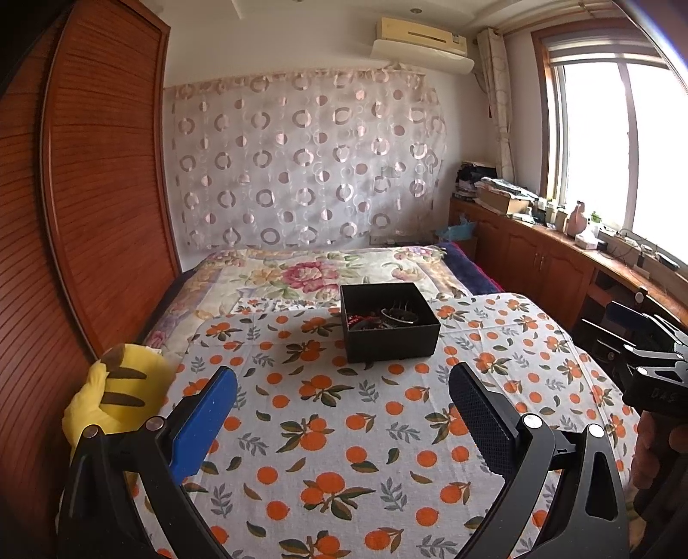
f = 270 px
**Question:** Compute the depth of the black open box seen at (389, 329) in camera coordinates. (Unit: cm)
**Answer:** 33.0

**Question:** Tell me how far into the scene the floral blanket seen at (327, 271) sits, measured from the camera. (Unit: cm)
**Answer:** 125.1

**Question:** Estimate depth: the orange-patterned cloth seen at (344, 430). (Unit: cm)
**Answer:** 26.2

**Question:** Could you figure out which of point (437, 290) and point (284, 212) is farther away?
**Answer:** point (284, 212)

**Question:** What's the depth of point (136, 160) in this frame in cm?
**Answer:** 72.2

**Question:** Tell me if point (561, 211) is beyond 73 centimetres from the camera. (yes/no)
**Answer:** yes

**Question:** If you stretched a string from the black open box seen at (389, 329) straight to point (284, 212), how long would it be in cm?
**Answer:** 191.1

